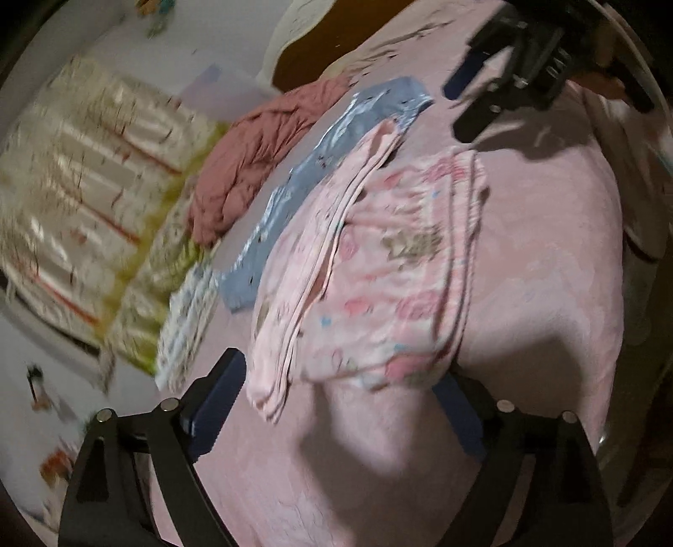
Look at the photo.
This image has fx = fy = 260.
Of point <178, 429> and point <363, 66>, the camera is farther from point <363, 66>.
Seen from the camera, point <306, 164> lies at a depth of 51.4 centimeters.
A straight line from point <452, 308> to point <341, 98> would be 93.6 centimeters long.
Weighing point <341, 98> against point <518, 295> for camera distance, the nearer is point <518, 295>.
